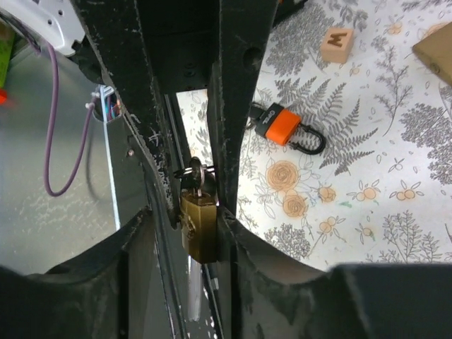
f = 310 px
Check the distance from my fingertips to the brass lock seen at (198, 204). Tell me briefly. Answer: It's 2.2 cm.
